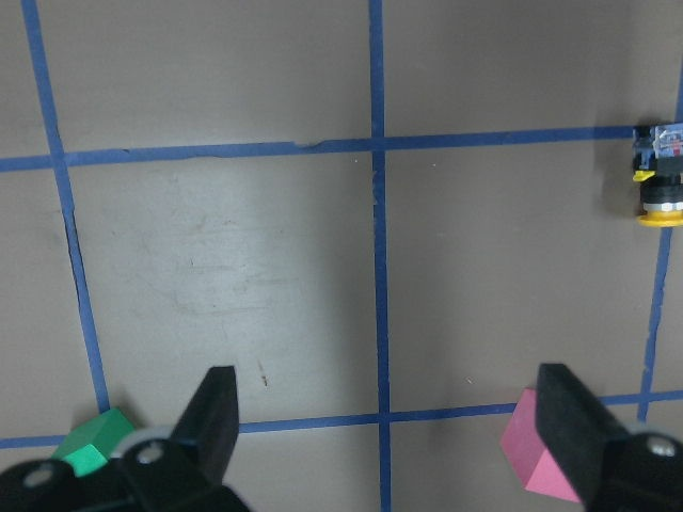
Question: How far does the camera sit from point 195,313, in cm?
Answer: Maybe 40.6 cm.

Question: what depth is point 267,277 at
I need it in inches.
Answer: 15.8 in or so.

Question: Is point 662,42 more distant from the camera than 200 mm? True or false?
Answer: true

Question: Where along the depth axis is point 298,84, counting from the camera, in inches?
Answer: Close to 14.4 in.

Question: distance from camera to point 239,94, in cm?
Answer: Roughly 36.4 cm from the viewpoint.

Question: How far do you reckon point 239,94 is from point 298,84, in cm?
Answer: The distance is about 4.3 cm.

